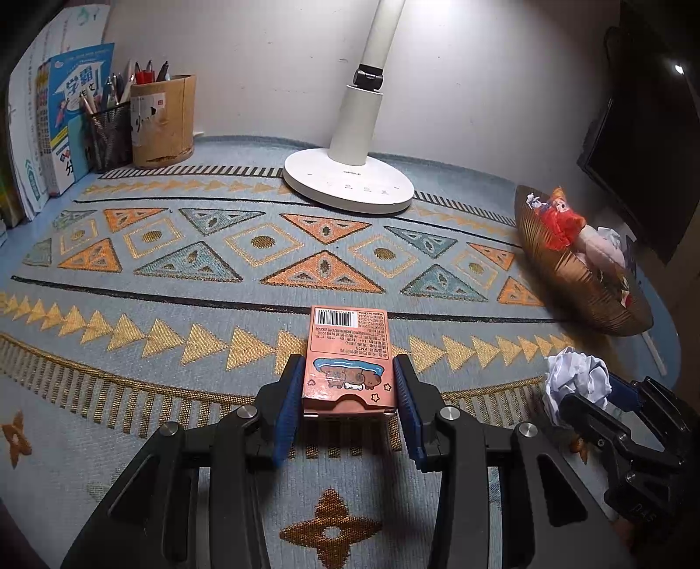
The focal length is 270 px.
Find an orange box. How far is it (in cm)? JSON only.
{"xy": [348, 378], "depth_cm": 10.8}
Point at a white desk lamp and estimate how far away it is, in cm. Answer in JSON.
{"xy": [339, 176], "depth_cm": 28.0}
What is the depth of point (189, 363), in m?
0.123
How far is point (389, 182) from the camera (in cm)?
29.8
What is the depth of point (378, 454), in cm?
11.5
